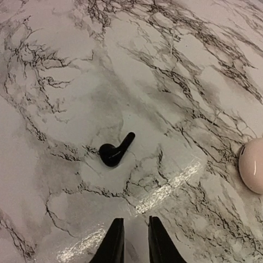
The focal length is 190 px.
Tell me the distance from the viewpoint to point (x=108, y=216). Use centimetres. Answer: The depth is 12.5 cm.
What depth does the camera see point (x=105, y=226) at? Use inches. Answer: Roughly 4.8 in.
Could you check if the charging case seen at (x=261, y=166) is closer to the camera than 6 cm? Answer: no
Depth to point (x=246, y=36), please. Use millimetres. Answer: 226 mm from the camera.
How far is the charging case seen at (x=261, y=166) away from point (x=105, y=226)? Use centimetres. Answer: About 13.0 cm, straight-line.
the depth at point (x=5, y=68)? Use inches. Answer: Looks like 7.0 in.
